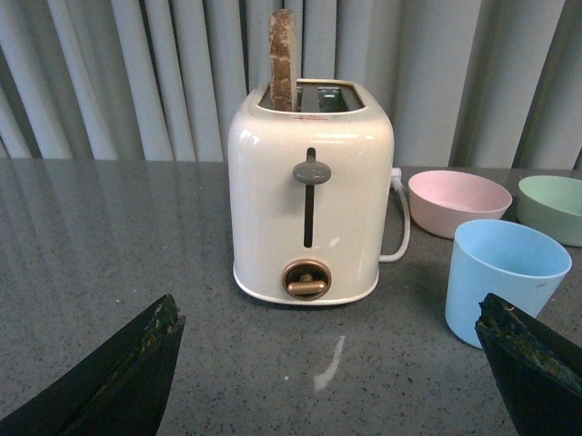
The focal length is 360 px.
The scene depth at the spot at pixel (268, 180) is 25 centimetres.
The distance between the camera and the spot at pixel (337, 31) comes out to 52 centimetres.
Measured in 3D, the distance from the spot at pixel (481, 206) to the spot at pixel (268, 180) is 33 centimetres.
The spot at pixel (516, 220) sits 46 centimetres from the camera.
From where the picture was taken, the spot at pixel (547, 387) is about 8 centimetres away.
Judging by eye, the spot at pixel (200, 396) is 24 centimetres from the camera.
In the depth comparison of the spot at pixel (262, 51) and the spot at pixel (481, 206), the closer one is the spot at pixel (481, 206).
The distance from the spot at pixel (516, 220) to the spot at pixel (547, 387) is 46 centimetres.
